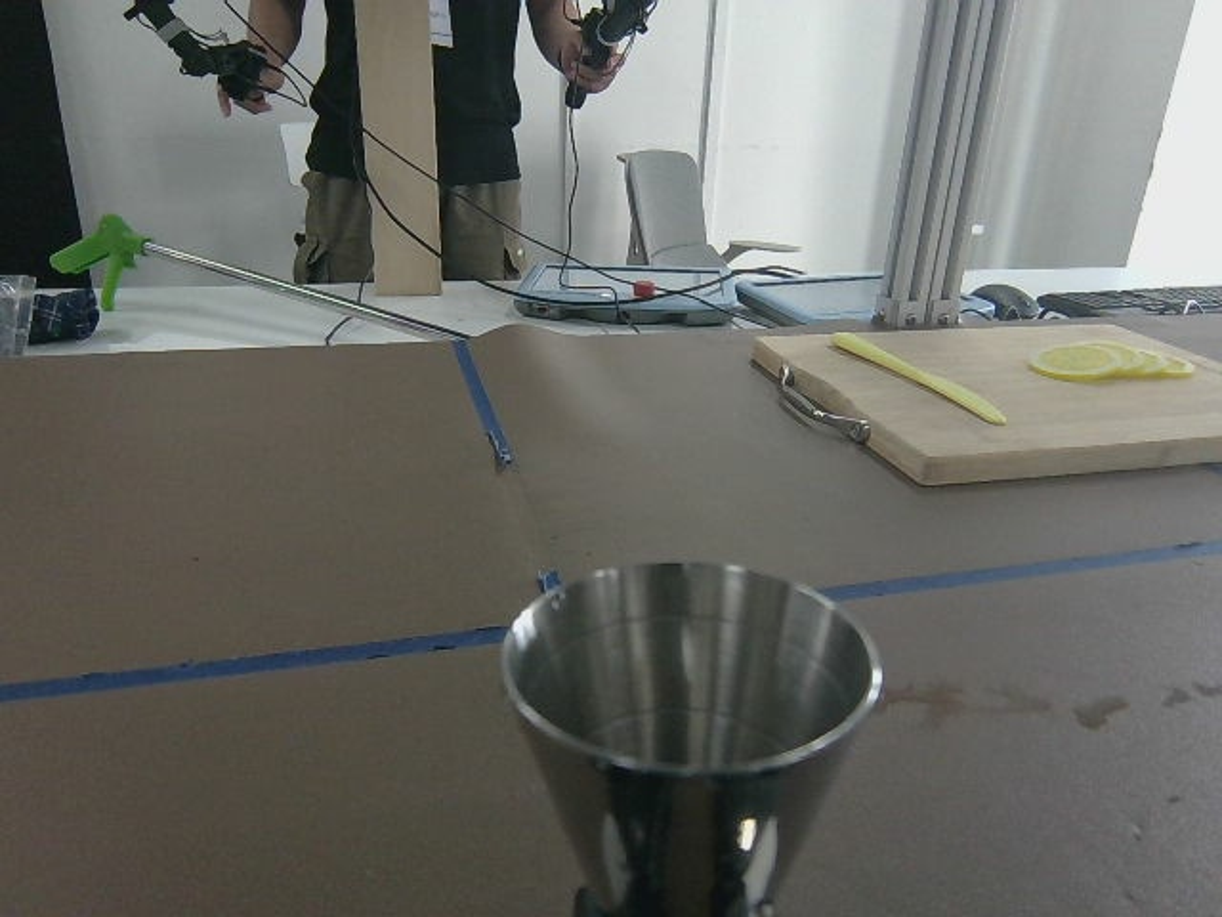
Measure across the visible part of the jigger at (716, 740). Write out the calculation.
True size ≈ 5.6 cm
Opposite edges: (527, 740), (848, 740)
Size in pixels = 848 - 527 = 321 px
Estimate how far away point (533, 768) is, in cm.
27.4
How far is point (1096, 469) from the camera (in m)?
0.49
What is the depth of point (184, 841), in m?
0.24
